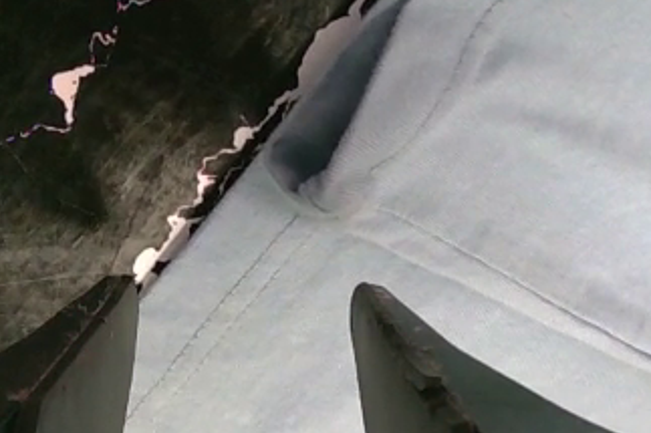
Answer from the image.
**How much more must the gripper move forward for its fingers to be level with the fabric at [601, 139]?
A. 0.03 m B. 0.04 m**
B. 0.04 m

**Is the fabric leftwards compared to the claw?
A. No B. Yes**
A. No

